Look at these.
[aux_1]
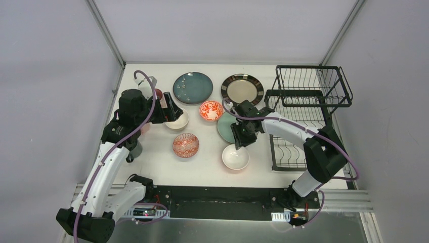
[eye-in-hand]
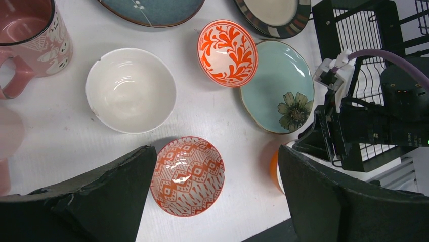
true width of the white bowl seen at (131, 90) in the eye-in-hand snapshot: 0.114m
